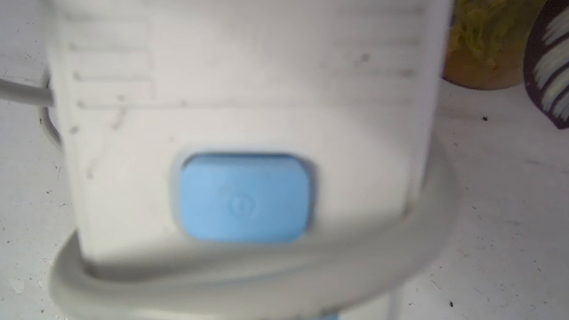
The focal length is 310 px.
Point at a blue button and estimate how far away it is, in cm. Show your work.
Location: (245, 196)
Edges: (175, 198), (313, 198)
Span in pixels = 313 - 175 = 138 px
Physical span ≈ 2.3 cm
Depth = focal length × physical span / span in pixels = 310 × 2.3 / 138 = 5.2 cm
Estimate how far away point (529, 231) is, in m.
0.261
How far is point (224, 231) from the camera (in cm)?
5.3
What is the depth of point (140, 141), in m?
0.051
